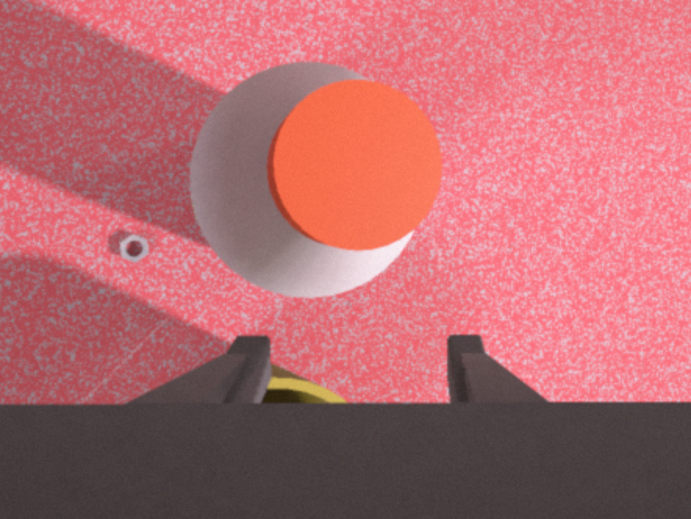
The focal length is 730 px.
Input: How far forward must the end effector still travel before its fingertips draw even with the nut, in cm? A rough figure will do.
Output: Approx. 15 centimeters
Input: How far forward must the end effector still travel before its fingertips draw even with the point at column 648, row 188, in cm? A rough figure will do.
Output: Approx. 22 centimeters
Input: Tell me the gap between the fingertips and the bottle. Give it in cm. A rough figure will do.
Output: Approx. 4 centimeters
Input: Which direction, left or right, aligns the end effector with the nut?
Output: Left
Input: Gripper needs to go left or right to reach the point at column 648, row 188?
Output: Right
